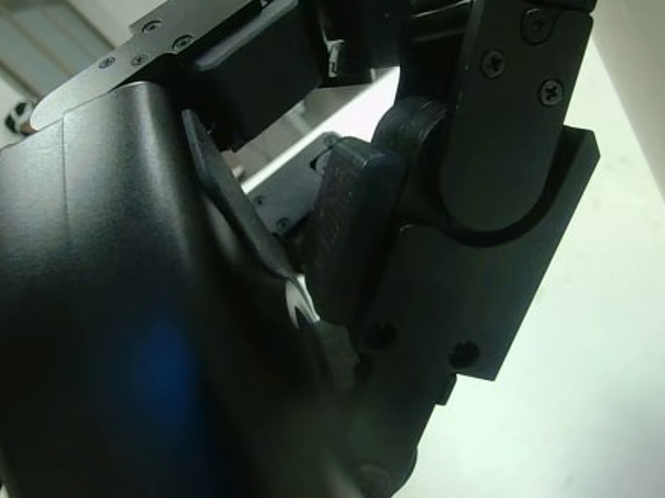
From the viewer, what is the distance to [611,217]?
225mm

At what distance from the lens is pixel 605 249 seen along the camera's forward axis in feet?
0.708

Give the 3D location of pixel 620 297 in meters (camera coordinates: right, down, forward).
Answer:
(0.123, 0.020, 0.198)

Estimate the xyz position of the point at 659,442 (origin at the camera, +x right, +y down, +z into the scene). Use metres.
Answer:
(0.109, 0.064, 0.157)

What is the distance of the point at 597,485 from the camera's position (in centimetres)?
16.3

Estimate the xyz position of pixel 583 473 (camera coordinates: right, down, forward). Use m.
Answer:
(0.089, 0.078, 0.168)

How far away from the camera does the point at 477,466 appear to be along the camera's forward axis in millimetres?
195

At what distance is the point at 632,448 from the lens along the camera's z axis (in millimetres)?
162

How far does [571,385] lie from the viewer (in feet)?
0.621

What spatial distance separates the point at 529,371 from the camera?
205 millimetres

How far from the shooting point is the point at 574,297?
21.2cm

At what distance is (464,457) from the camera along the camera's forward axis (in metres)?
0.201

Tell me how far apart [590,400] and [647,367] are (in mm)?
24
